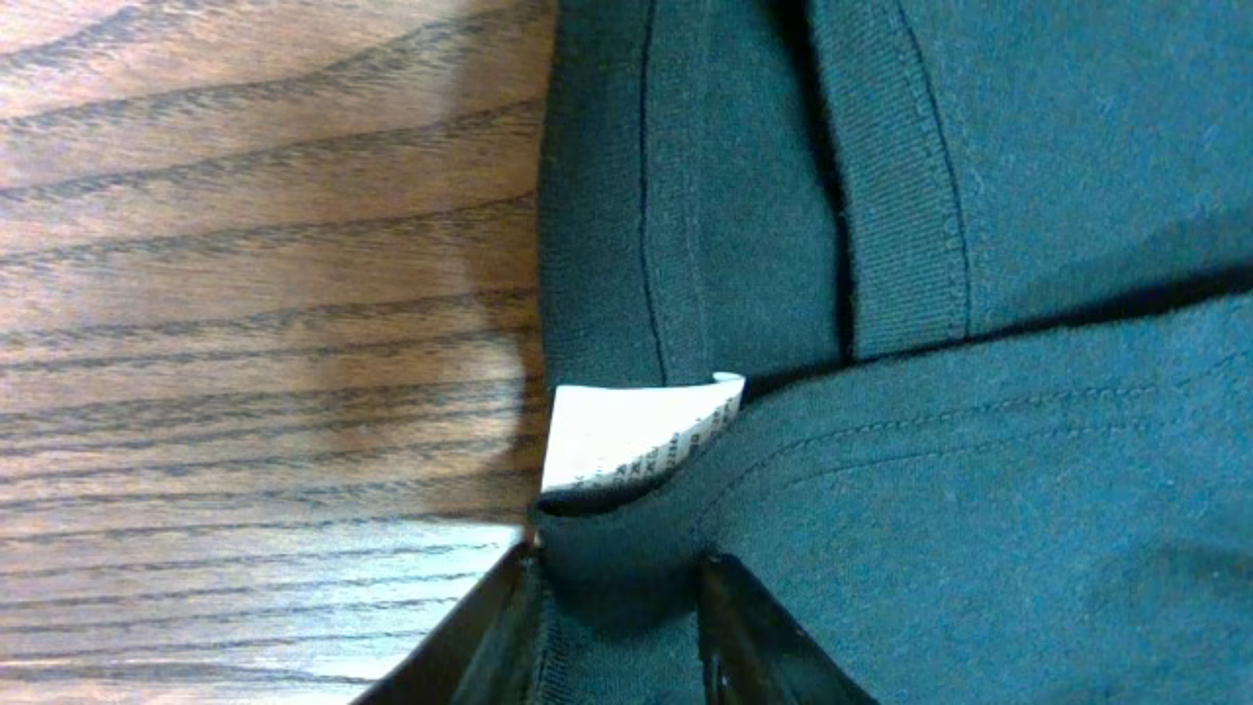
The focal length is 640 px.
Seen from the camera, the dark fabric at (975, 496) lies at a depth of 10.8 cm.
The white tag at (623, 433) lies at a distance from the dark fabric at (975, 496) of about 6.4 cm.
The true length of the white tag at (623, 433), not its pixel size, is 2.7 cm.
